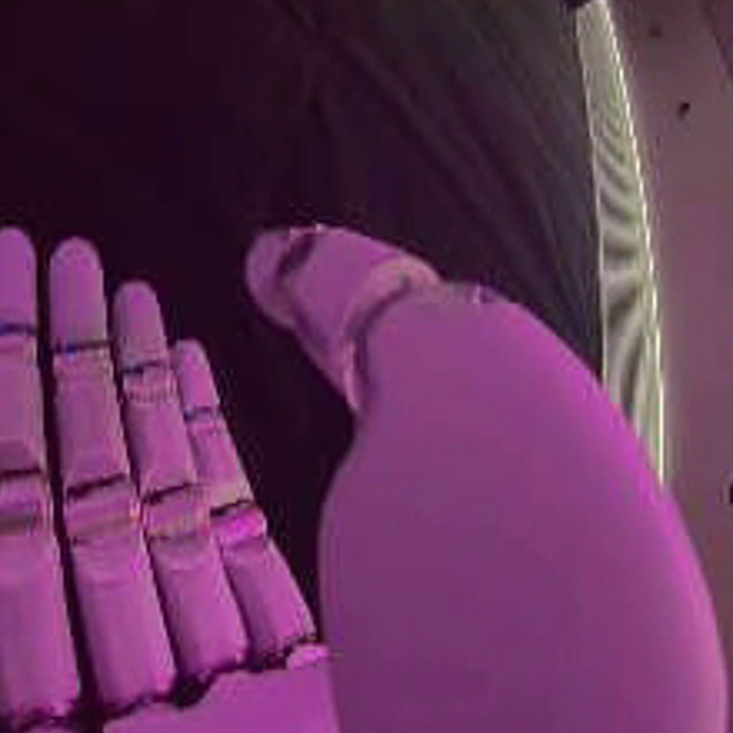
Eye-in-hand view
Question: How far does the spot at pixel (681,131) lie from the point of view of this shot?
A: 1.60 m
B: 3.98 m
C: 2.53 m
Answer: A: 1.60 m

Question: i need the depth for the spot at pixel (374,54)
A: 0.56 m
B: 0.85 m
C: 1.28 m
Answer: B: 0.85 m

Question: Which sits in front relative to the camera, the spot at pixel (374,38) or the spot at pixel (694,394)?
A: the spot at pixel (374,38)
B: the spot at pixel (694,394)
Answer: A: the spot at pixel (374,38)

Question: Can you tell how far the spot at pixel (718,198) is from the camera?
A: 5.29 m
B: 2.77 m
C: 0.76 m
D: 1.45 m
Answer: D: 1.45 m

Question: need distance the spot at pixel (681,131) to the spot at pixel (464,118)
A: 1.29 m
B: 0.42 m
C: 2.25 m
D: 0.74 m
Answer: A: 1.29 m

Question: Is the spot at pixel (464,118) at a shallower depth than the spot at pixel (668,198)?
A: Yes
B: No
Answer: A: Yes

